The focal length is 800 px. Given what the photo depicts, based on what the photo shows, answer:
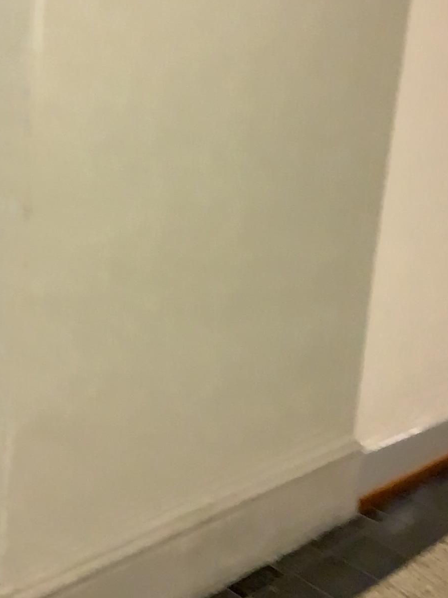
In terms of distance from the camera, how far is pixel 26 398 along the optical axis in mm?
1781

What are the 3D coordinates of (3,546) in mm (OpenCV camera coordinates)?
(-500, 557, 1863)

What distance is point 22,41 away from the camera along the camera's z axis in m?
1.65

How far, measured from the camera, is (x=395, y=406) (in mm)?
3072

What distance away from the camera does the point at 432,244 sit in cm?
300

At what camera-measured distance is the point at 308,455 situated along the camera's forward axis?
8.77 ft

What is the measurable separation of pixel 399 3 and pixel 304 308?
3.33ft

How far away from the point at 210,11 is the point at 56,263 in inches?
28.2

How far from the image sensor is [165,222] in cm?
194

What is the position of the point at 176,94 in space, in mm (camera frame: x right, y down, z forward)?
(-112, -487, 1868)

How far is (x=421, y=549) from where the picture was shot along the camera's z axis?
2815mm

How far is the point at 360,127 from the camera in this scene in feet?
8.14

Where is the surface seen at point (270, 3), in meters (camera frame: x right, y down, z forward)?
(0.12, -0.77, 2.03)

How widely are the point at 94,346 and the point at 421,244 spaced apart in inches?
59.7

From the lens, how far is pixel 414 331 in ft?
9.99

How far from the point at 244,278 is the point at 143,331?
0.37 metres
